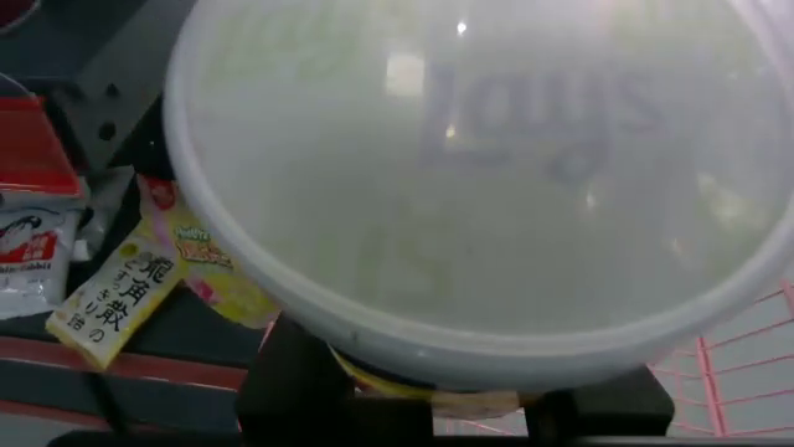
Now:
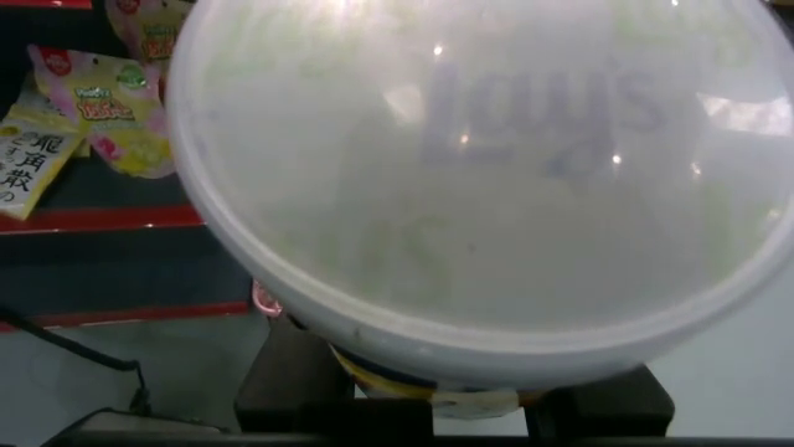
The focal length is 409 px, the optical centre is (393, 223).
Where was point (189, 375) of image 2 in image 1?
out of view
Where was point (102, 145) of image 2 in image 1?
[200, 289]
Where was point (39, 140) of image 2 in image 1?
[149, 265]
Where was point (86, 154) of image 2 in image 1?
[192, 284]
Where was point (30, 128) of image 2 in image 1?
[148, 247]
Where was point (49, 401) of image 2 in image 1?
out of view
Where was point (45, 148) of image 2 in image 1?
[152, 275]
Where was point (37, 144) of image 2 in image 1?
[146, 270]
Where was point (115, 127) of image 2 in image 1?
[214, 272]
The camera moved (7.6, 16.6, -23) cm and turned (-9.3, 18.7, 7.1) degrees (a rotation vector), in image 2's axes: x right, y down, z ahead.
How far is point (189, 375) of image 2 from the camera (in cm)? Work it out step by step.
Match in image 1: out of view, so can't triangulate
Depth ~ 103.9 cm
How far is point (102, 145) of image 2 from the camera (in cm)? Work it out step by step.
Match in image 1: (200, 289)
Lens distortion: small
Without the rotation = (200, 289) rotated by (9.3, -18.7, -7.1) degrees = (15, 268)
Parallax in y = 268 - 145 = 123 px
Pixels from centre = 268 - 223 = 45 px
Depth = (focal length * move down - pixels from centre * move ahead) / parallax = (409 * 16.6 - 45 * (-23)) / 123 = (6789.4 - (-1035)) / 123 = 7824.4 / 123 = 63.6 cm
